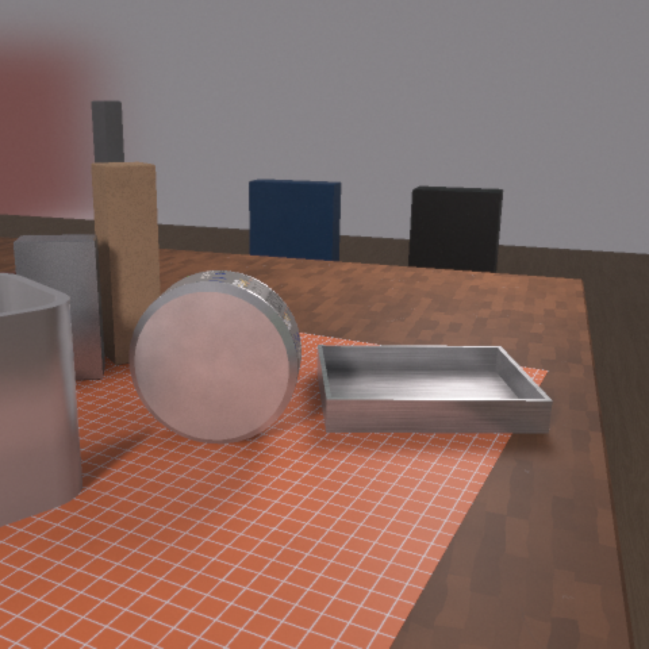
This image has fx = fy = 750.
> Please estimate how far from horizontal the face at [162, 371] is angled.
90 degrees
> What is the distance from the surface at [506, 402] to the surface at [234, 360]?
146 mm
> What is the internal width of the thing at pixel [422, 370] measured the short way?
90 mm
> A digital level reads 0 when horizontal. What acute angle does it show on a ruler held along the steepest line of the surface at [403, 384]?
0 degrees
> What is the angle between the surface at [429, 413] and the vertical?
0 degrees
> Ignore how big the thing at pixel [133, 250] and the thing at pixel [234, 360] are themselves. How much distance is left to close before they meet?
96 mm
